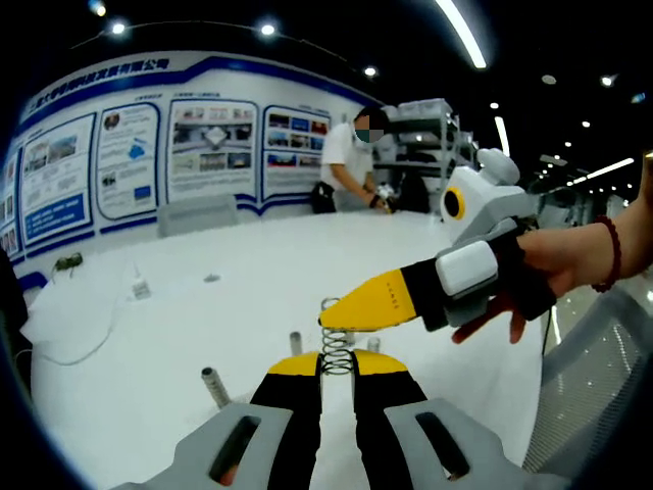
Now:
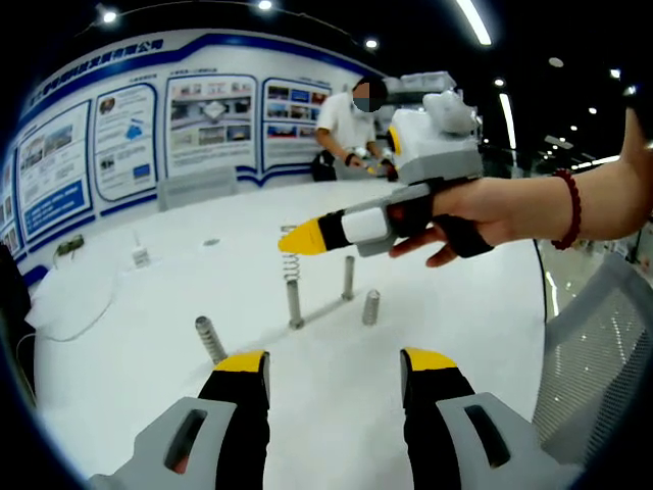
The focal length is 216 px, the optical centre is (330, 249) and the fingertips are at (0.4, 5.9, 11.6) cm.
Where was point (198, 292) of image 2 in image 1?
[199, 333]
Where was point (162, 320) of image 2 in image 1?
[164, 360]
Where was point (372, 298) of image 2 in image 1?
[373, 344]
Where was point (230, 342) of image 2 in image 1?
[233, 389]
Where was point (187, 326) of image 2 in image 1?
[190, 371]
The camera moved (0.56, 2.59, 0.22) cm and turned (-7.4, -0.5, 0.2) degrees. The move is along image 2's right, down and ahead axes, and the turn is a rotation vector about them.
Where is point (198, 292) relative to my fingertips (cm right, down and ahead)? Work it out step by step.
Same point in image 1: (199, 333)
Lens distortion: too large to triangulate
Estimated depth ≈ 27.3 cm
Right of the camera ≈ -19.6 cm
Down from the camera ≈ 6.3 cm
From the fingertips = (right, down, depth) − fingertips = (-19.6, 6.3, 27.3) − (0.4, 5.9, 11.6) = (-20.0, 0.4, 15.7) cm
Would the fingertips close on that exact spot? no
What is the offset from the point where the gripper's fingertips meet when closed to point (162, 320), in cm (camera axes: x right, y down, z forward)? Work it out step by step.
Same point in image 1: (164, 360)
Lens distortion: too large to triangulate
Estimated depth ≈ 21.0 cm
Right of the camera ≈ -22.1 cm
Down from the camera ≈ 9.2 cm
From the fingertips = (right, down, depth) − fingertips = (-22.1, 9.2, 21.0) − (0.4, 5.9, 11.6) = (-22.5, 3.3, 9.4) cm
Would the fingertips close on that exact spot? no
